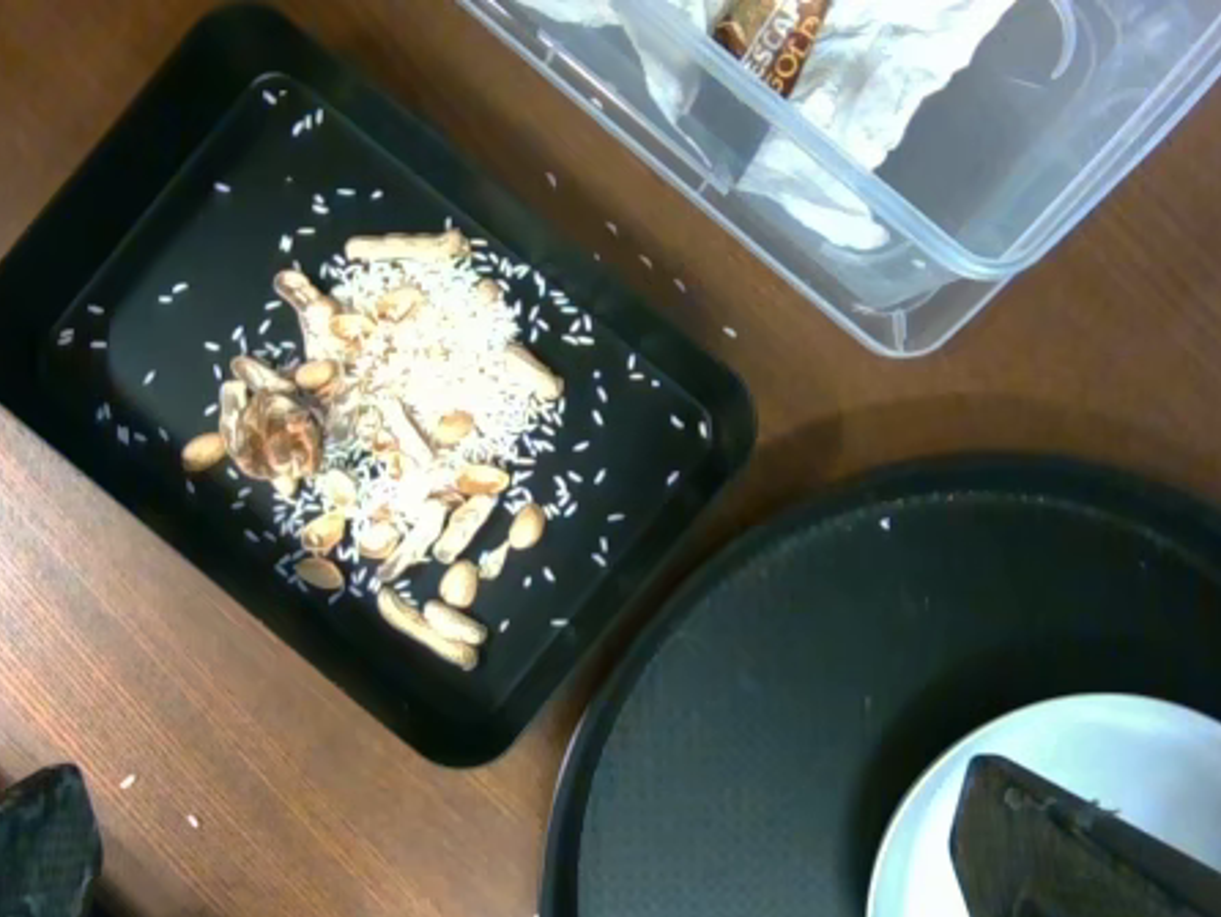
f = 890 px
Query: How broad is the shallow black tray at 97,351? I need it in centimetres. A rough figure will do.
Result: I'd say 20 cm.
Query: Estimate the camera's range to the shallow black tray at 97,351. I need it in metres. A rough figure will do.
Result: About 0.38 m.
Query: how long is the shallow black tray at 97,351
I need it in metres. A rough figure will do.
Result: Around 0.28 m long.
